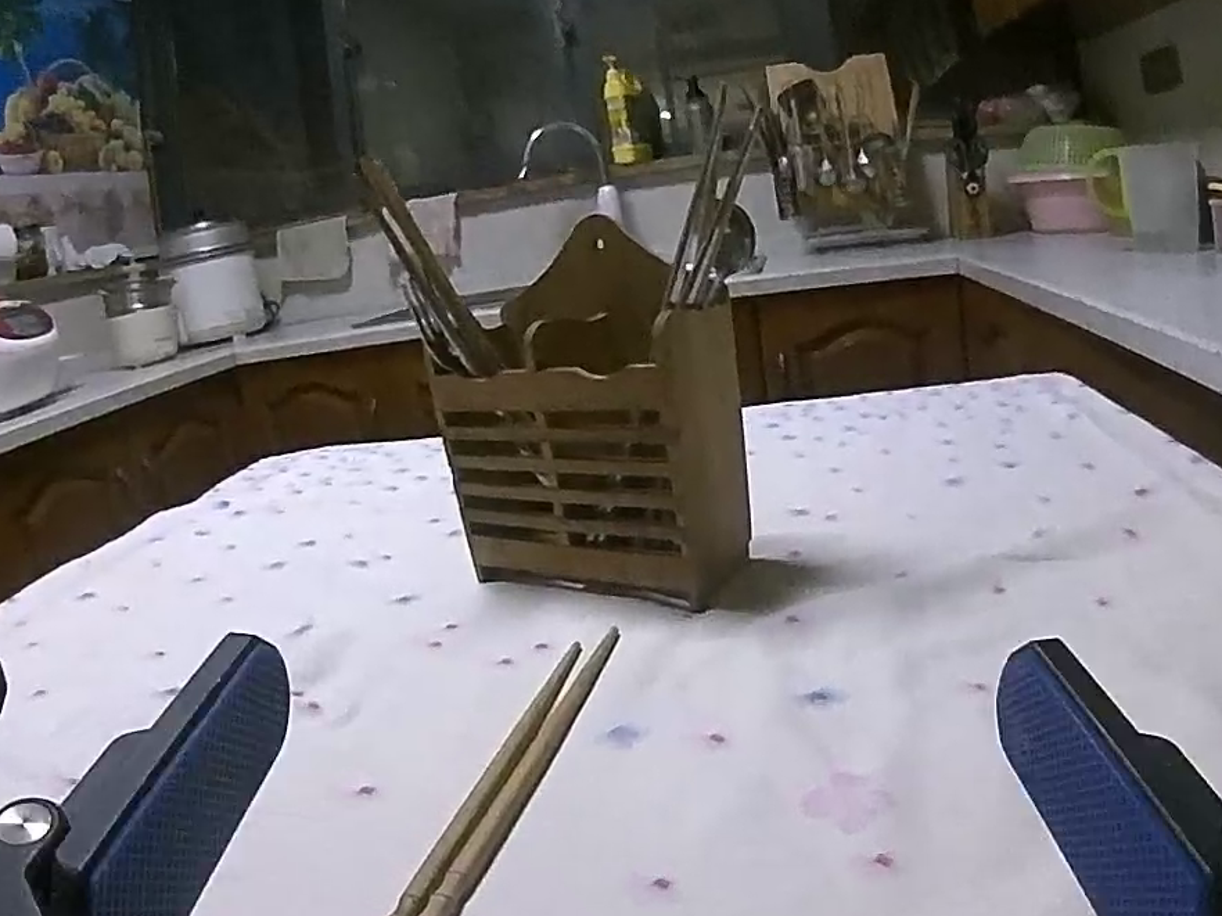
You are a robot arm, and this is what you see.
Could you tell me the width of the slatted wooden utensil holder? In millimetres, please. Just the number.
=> 157
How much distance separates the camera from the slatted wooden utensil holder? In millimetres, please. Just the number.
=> 400
